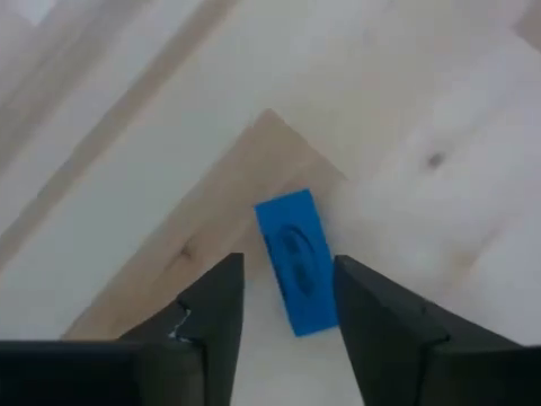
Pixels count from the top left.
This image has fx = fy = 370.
1. Determine whether the small blue eraser at x=298, y=262 is wider than 0.39 inches.
yes
2. real length of the small blue eraser at x=298, y=262, in inches? Tell me briefly.
About 1.9 inches, I think.
